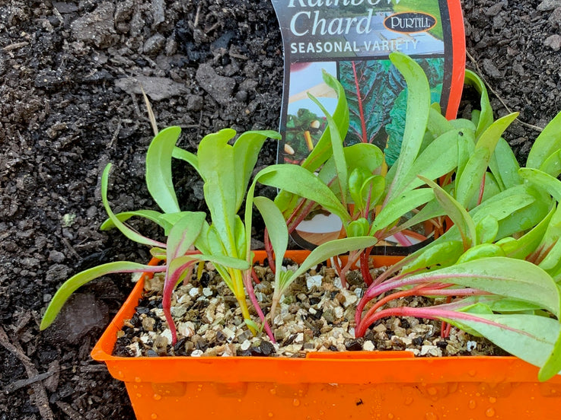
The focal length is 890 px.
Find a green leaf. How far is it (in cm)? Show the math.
Position in the image: (500, 281)
Opposite edges: (405, 278), (558, 289)
Apparent span = √((558 − 405)² + (289 − 278)²) = 153 px
True span ≈ 3.6 cm
Depth = focal length × true span ÷ apparent span = 890 × 3.6 ÷ 153 = 20.9 cm
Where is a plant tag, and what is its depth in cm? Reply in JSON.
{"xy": [362, 41], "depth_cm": 25.4}
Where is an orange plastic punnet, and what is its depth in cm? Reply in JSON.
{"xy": [358, 413], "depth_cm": 22.9}
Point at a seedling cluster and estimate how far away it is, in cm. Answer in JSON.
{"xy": [404, 203], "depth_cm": 22.4}
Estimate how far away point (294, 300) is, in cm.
24.9
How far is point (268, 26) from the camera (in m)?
0.26
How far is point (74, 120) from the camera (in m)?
0.26
